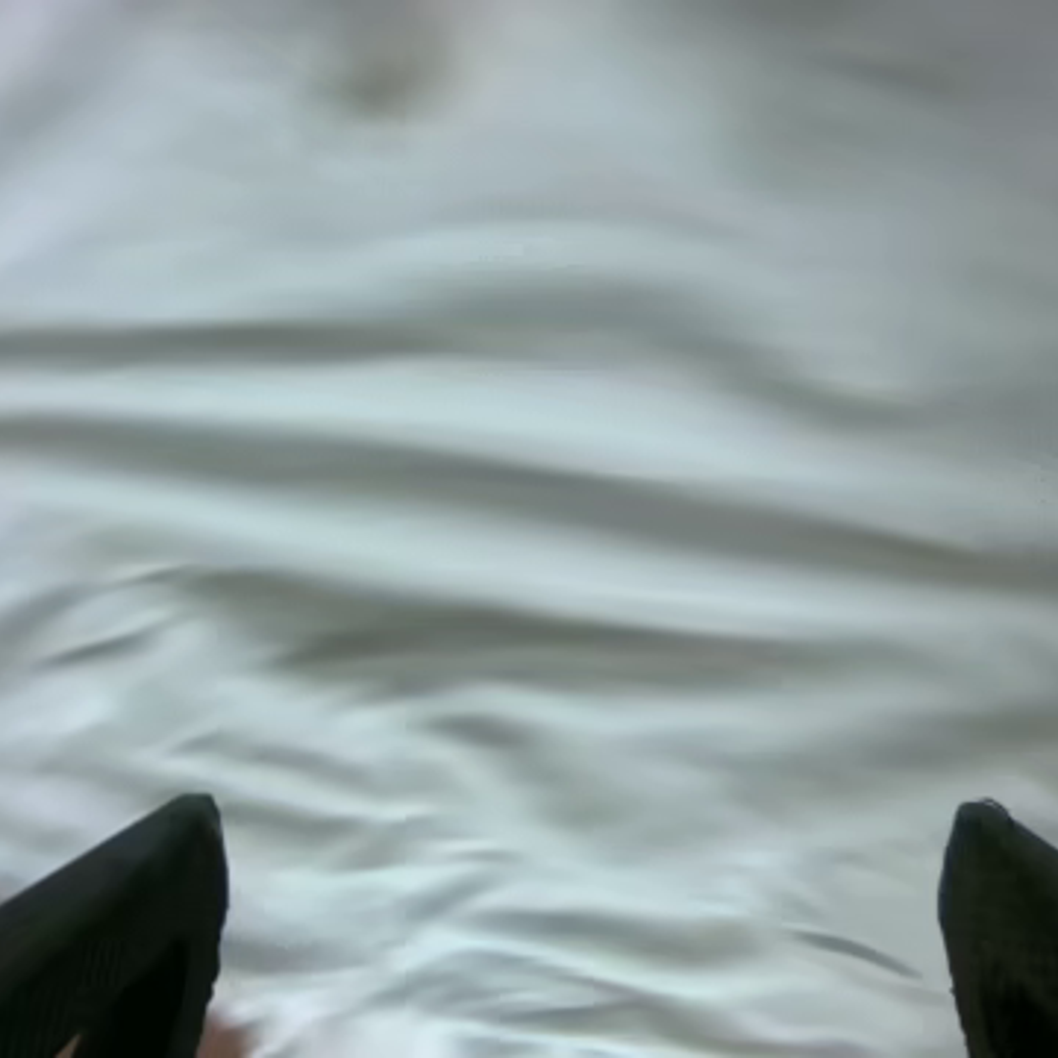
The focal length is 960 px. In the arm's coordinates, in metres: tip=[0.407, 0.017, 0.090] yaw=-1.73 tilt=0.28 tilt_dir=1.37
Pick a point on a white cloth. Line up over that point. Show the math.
White cloth: pixel (609, 442)
Going straight down, the gripper lands at: (732, 503)
Offset right in the image ≈ -0.024 m
Offset up in the image ≈ 0.009 m
Image right, in the arm's axes = (cos(yaw), sin(yaw)) = (cos(-1.73), sin(-1.73)) = (-0.159, -0.987)
Image up, in the arm's axes = (-sin(yaw), cos(yaw)) = (0.987, -0.159)
Move = offset right × image right + offset up × image up = -0.024 × (-0.159, -0.987) + 0.009 × (0.987, -0.159) = (0.013, 0.022) m
Target = tip + move = (0.407, 0.017) + (0.013, 0.022) = (0.420, 0.039) m
Distance to move = √(0.013² + 0.022²) = 0.026 m
Lined up before moving (within 0.02 m)? 0.026 ≥ 0.02, so no
